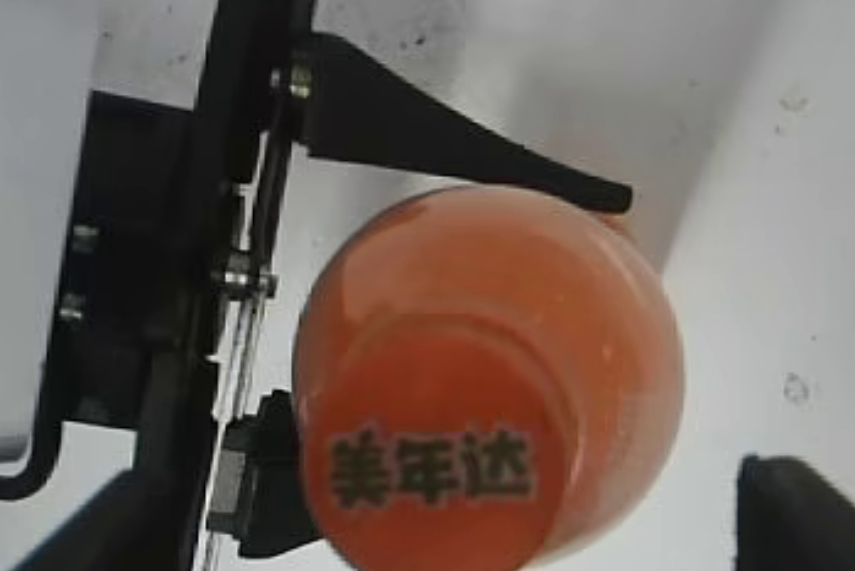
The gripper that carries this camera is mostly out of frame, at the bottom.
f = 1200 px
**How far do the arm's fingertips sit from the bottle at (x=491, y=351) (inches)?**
0.9 inches

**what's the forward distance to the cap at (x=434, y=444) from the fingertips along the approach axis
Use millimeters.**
10 millimeters

